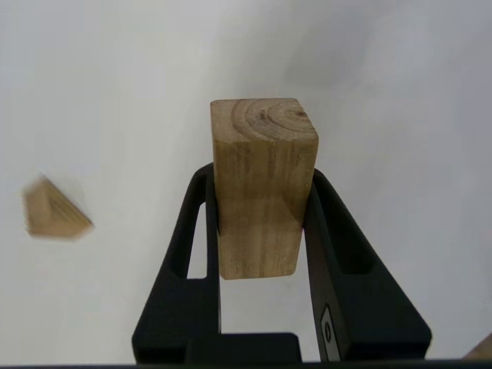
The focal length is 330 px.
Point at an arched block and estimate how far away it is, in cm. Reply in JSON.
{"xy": [262, 190], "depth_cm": 9.8}
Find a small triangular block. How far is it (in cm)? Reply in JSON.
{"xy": [55, 216], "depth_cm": 22.9}
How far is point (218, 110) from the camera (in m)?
0.103
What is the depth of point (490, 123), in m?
0.190
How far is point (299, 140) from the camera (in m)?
0.089
